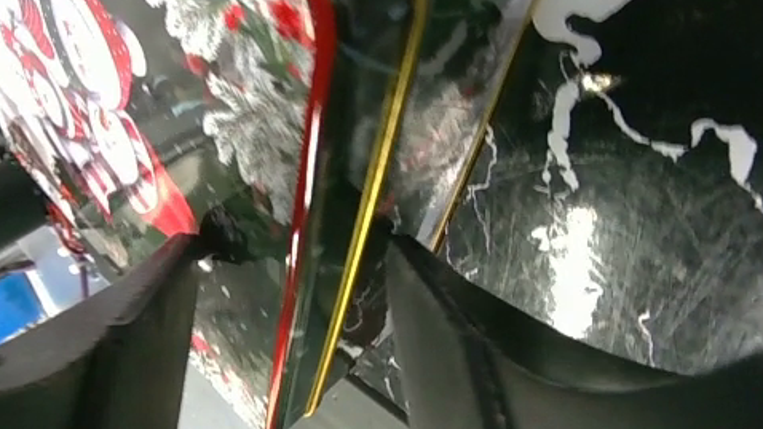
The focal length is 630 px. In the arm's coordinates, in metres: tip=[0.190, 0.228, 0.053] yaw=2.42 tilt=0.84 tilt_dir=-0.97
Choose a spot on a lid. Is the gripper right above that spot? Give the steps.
Lid: pixel (101, 16)
Where the gripper would land: (290, 245)
Offset right in the image: about -0.039 m
Offset up in the image: about 0.051 m
Image right, in the arm's axes = (cos(yaw), sin(yaw)) = (cos(2.42), sin(2.42)) = (-0.751, 0.661)
Image up, in the arm's axes = (-sin(yaw), cos(yaw)) = (-0.661, -0.751)
Move = offset right * image right + offset up * image up = -0.039 * (-0.751, 0.661) + 0.051 * (-0.661, -0.751) = (-0.004, -0.064) m
Target = tip + move = (0.190, 0.228) + (-0.004, -0.064) = (0.186, 0.164) m
Distance to move = sqrt((-0.004)^2 + (-0.064)^2) = 0.064 m
Lined up (within 0.02 m)? 0.064 >= 0.02, so no
